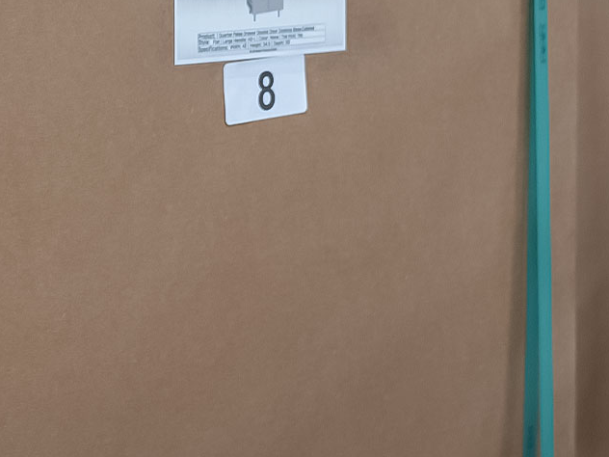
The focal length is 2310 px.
the number 8 tag located at (264, 89) depth = 2.81 m
the number 8 tag located at (264, 89) width (real) = 0.10 m
